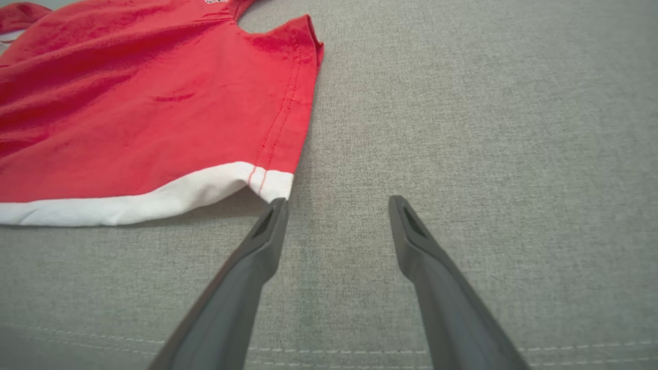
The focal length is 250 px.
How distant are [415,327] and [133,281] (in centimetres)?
13.9

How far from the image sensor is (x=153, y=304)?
123 millimetres

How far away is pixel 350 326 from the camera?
0.106 meters

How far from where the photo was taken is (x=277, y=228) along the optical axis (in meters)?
0.089

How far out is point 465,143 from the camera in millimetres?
126

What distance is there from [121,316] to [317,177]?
125 millimetres

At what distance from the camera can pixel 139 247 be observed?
0.132 meters

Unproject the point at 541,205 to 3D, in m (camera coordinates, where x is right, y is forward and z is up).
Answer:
(0.092, 0.107, -0.009)

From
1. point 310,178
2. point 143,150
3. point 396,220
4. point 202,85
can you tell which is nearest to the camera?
point 396,220

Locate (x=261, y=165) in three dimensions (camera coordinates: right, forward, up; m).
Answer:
(-0.034, 0.127, 0.009)

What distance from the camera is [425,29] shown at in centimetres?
18.2

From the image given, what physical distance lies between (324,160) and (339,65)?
7.9cm

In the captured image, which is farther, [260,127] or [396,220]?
[260,127]

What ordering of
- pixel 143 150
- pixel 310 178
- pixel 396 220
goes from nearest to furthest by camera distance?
pixel 396 220
pixel 310 178
pixel 143 150

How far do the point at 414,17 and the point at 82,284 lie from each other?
0.281 meters

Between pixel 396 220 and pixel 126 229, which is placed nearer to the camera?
pixel 396 220

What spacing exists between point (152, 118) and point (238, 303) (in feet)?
0.524

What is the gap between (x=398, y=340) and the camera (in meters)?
0.102

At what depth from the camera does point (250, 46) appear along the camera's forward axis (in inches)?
7.03

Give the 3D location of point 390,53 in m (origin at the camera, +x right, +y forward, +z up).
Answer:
(0.042, 0.170, 0.088)

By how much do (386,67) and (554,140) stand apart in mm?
101

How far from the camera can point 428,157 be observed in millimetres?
125
